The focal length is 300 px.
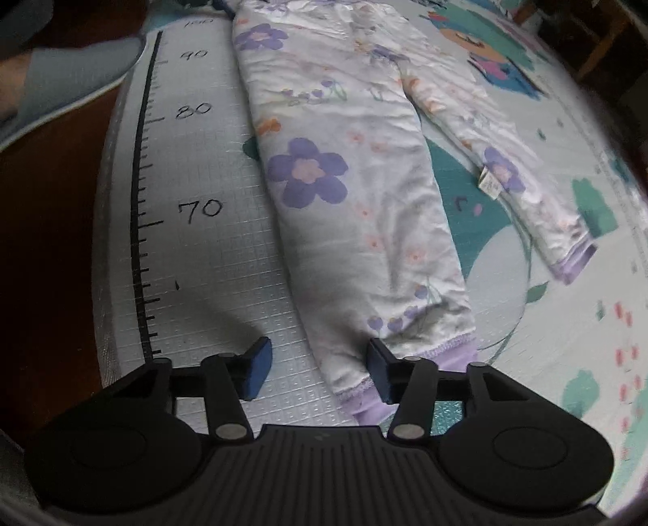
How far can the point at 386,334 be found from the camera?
161 mm

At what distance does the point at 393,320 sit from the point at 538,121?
1.424ft

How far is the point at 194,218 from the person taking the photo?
17.9 centimetres

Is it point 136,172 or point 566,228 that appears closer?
point 136,172

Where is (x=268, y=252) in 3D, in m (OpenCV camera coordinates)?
(-0.030, -0.013, 0.182)

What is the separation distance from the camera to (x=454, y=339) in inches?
6.39

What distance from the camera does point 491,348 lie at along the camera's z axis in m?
0.193

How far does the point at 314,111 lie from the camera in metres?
0.202

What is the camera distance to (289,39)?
0.754 ft

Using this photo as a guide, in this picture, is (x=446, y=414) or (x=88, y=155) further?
(x=88, y=155)

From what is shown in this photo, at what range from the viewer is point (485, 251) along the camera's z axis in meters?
0.219

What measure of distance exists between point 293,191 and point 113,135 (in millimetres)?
167

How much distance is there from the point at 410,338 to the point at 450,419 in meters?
0.060

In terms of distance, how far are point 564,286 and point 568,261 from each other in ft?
0.094

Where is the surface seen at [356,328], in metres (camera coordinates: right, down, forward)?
(0.021, 0.030, 0.161)

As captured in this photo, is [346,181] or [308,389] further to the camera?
[346,181]

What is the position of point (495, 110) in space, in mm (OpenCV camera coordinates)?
(207, -191, 271)

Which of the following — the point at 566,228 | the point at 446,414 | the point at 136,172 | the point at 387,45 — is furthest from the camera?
the point at 387,45

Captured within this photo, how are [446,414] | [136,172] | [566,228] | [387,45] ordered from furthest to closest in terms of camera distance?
[387,45] > [566,228] > [136,172] > [446,414]

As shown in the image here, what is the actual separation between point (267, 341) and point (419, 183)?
150 millimetres

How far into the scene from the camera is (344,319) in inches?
6.40

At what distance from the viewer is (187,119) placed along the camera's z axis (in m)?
0.202

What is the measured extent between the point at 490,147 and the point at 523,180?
0.153 ft
